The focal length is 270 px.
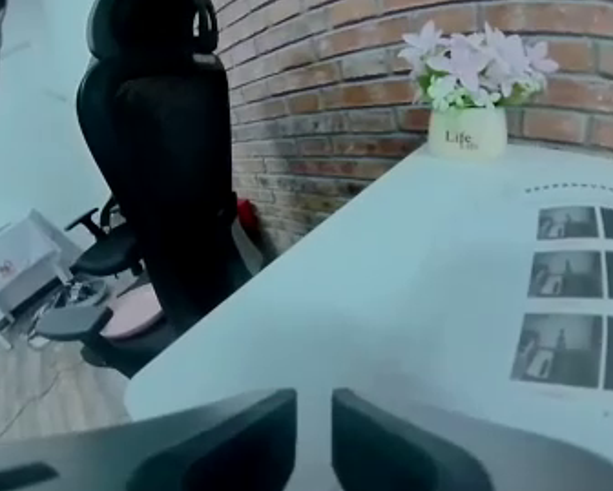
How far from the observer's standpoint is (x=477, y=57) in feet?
0.864

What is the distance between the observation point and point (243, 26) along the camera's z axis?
64.0cm

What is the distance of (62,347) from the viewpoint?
1.574 meters

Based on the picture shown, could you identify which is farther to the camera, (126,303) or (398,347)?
(126,303)

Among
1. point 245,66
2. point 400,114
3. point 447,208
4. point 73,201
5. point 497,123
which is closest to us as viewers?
point 447,208

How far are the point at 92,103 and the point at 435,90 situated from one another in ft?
1.454

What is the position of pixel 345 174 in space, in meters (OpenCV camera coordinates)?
(0.103, -0.188, 0.706)

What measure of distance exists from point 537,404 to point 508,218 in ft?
0.631

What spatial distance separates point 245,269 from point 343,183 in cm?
34.3

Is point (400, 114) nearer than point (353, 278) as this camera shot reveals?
No

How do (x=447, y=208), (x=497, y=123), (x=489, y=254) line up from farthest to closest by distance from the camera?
(x=497, y=123) > (x=447, y=208) > (x=489, y=254)

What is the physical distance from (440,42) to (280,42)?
47.1 centimetres

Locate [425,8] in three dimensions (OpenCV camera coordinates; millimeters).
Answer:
(209, -424, 376)

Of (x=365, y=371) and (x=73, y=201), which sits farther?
(x=73, y=201)

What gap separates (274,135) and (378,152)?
0.346 meters

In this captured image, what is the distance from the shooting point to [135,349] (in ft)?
2.065

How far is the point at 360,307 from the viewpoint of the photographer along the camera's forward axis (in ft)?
0.640

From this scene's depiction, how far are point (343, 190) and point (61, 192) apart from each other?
244.1 centimetres

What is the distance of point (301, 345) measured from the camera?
17.9 centimetres

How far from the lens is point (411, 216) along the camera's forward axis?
0.282m

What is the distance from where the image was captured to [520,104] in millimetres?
368

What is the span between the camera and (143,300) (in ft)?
2.545

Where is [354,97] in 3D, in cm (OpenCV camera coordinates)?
(10.7, -33.3, 57.1)
